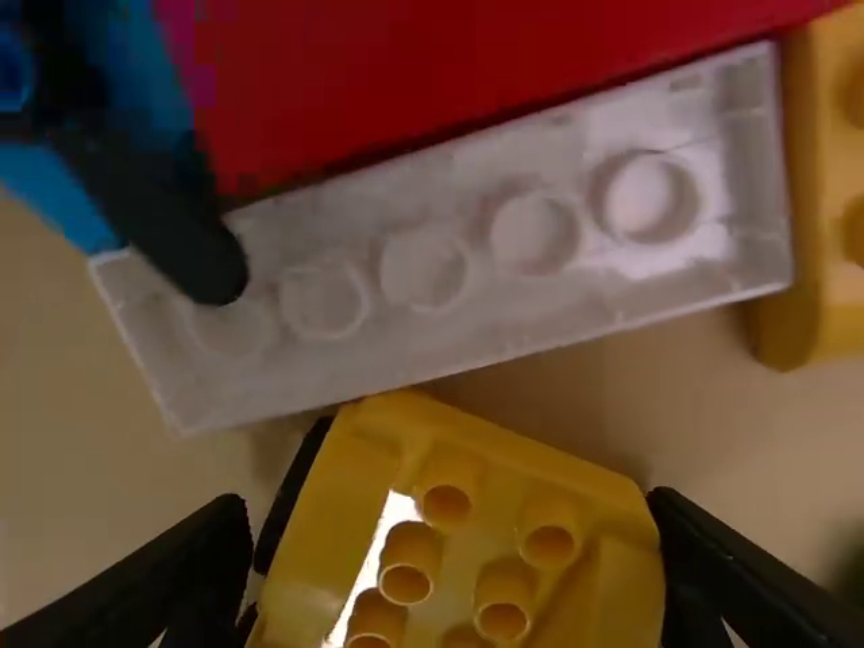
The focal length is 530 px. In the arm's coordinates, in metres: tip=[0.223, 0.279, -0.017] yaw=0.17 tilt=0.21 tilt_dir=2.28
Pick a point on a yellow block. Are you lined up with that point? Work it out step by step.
Yellow block: at (446, 466)
Spot straight below the gripper: (446, 520)
Offset right in the image ≈ 0.001 m
Offset up in the image ≈ 0.018 m
Image right, in the arm's axes = (cos(yaw), sin(yaw)) = (cos(0.17), sin(0.17)) = (0.986, 0.169)
Image up, in the arm's axes = (-sin(yaw), cos(yaw)) = (-0.169, 0.986)
Move = offset right × image right + offset up × image up = 0.001 × (0.986, 0.169) + 0.018 × (-0.169, 0.986) = (-0.002, 0.018) m
Goal = tip + move = (0.223, 0.279) + (-0.002, 0.018) = (0.221, 0.297) m
Distance to move = √((-0.002)² + 0.018²) = 0.018 m
Lined up (within 0.02 m)? 0.018 < 0.02, so yes
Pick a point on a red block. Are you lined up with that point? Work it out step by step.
Red block: at (473, 69)
Spot straight below the gripper: (446, 520)
Offset right in the image ≈ 0.006 m
Offset up in the image ≈ 0.069 m
Image right, in the arm's axes = (cos(yaw), sin(yaw)) = (cos(0.17), sin(0.17)) = (0.986, 0.169)
Image up, in the arm's axes = (-sin(yaw), cos(yaw)) = (-0.169, 0.986)
Move = offset right × image right + offset up × image up = 0.006 × (0.986, 0.169) + 0.069 × (-0.169, 0.986) = (-0.006, 0.069) m
Goal = tip + move = (0.223, 0.279) + (-0.006, 0.069) = (0.217, 0.348) m
Distance to move = √((-0.006)² + 0.069²) = 0.069 m
Lined up (within 0.02 m)? 0.069 ≥ 0.02, so no
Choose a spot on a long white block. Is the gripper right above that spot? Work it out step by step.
Long white block: at (486, 236)
Spot straight below the gripper: (446, 520)
Offset right in the image ≈ 0.007 m
Offset up in the image ≈ 0.052 m
Image right, in the arm's axes = (cos(yaw), sin(yaw)) = (cos(0.17), sin(0.17)) = (0.986, 0.169)
Image up, in the arm's axes = (-sin(yaw), cos(yaw)) = (-0.169, 0.986)
Move = offset right × image right + offset up × image up = 0.007 × (0.986, 0.169) + 0.052 × (-0.169, 0.986) = (-0.002, 0.052) m
Goal = tip + move = (0.223, 0.279) + (-0.002, 0.052) = (0.221, 0.331) m
Distance to move = √((-0.002)² + 0.052²) = 0.052 m
Lined up (within 0.02 m)? 0.052 ≥ 0.02, so no
